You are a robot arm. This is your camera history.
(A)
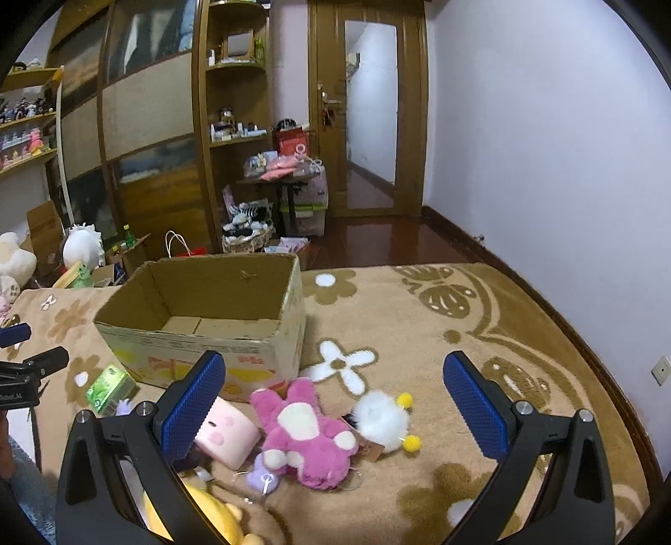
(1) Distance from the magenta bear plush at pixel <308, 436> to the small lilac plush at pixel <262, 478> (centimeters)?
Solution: About 6.4 cm.
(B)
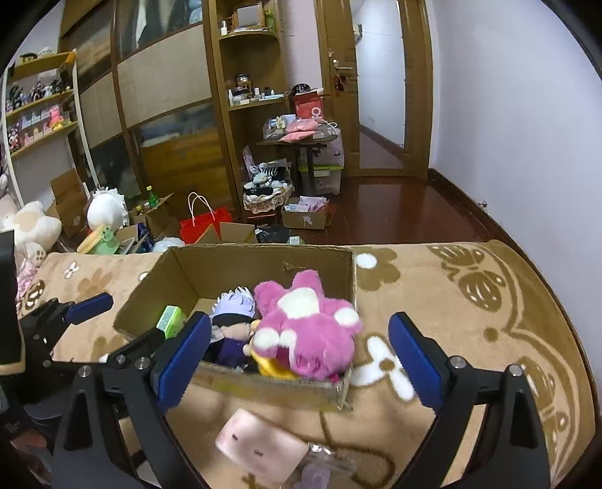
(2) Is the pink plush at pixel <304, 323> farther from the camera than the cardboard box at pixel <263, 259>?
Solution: no
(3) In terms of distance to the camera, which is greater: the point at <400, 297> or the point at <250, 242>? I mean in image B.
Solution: The more distant is the point at <250, 242>.
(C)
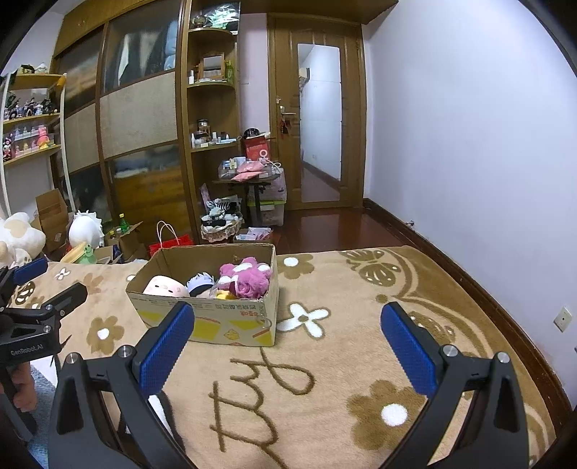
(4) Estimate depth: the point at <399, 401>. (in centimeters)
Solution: The camera is 21.1 cm from the point at <399, 401>.
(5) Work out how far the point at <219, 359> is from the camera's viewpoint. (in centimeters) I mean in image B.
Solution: Around 23.4 cm.
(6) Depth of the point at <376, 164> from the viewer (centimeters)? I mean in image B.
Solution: Around 184.8 cm.
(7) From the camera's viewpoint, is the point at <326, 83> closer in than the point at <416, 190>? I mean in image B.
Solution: yes
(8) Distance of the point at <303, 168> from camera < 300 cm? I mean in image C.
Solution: yes
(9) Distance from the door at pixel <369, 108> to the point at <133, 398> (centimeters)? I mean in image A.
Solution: Close to 208.0 cm.
